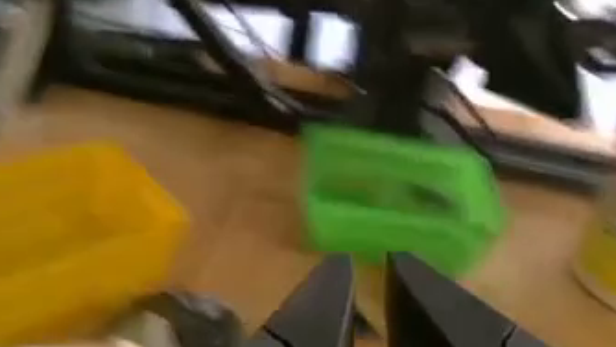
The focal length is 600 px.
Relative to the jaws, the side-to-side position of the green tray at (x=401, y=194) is 6 centimetres to the right.
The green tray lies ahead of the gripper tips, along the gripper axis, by 38 centimetres.
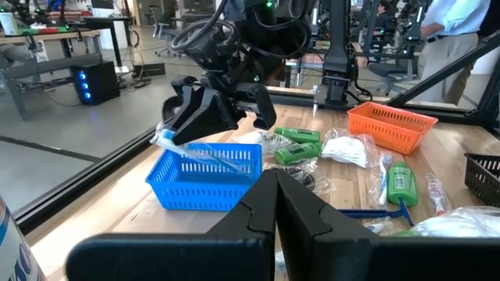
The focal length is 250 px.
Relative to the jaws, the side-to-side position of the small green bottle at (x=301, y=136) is 9 centimetres to the right.
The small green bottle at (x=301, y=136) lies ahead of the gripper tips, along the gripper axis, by 40 centimetres.
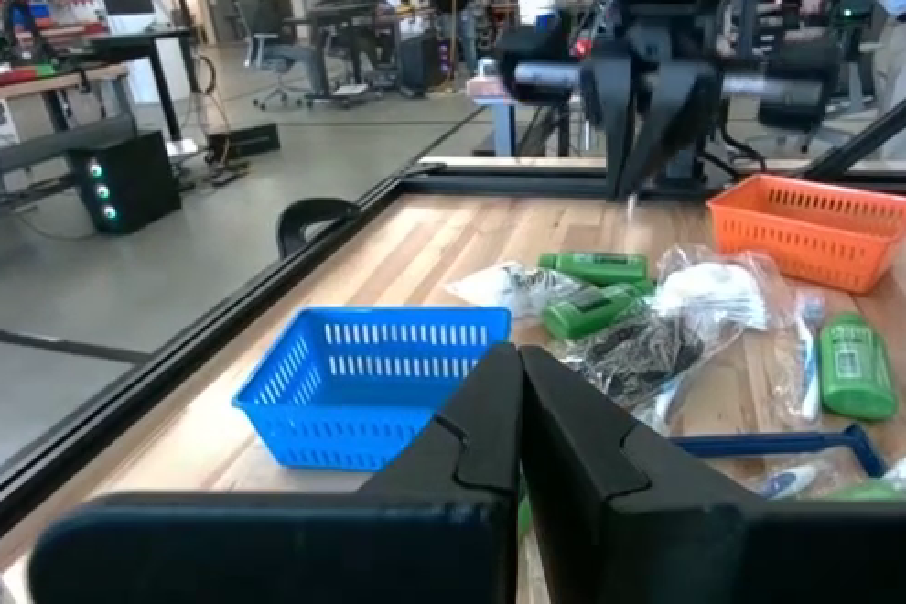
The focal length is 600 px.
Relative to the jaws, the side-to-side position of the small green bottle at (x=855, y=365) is 24 centimetres to the right.
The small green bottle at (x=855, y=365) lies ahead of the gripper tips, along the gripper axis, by 24 centimetres.
